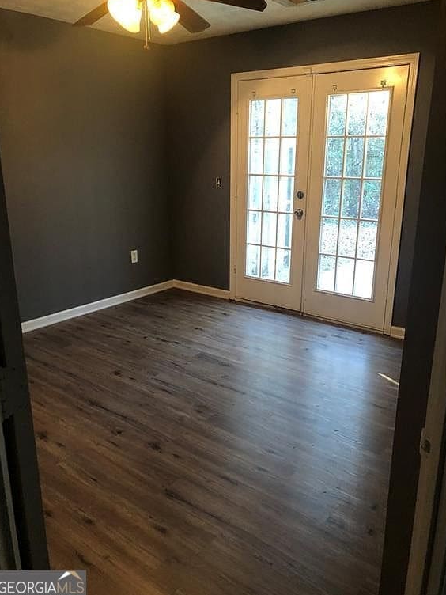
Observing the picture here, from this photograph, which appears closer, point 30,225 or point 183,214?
point 30,225

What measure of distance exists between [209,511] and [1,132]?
3.15 m

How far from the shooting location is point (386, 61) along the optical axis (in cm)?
367

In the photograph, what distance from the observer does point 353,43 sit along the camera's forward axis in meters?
3.80

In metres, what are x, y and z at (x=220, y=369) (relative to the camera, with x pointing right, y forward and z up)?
(-0.02, 3.49, -0.51)

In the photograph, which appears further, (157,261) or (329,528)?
(157,261)

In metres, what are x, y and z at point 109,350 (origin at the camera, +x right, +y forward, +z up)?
(-0.88, 3.82, -0.41)

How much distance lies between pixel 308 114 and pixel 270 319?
5.88 ft

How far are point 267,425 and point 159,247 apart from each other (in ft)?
9.74

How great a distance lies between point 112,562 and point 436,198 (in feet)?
5.62

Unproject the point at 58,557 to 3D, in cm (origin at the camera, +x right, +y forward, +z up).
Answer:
(-63, 190, -100)

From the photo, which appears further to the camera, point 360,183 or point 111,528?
point 360,183

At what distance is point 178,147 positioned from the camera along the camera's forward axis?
5.09 metres

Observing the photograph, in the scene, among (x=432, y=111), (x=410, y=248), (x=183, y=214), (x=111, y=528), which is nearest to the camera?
(x=432, y=111)

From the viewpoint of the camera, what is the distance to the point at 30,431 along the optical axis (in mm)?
1235

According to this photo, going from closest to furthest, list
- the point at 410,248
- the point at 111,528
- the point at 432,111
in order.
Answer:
1. the point at 432,111
2. the point at 111,528
3. the point at 410,248

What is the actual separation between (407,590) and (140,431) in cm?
180

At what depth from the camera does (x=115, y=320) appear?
14.7 ft

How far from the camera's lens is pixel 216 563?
1.88 meters

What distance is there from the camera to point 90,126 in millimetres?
4367

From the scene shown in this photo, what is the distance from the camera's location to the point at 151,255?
524 cm

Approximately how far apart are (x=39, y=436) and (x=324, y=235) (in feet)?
9.19

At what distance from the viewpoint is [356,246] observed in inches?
163
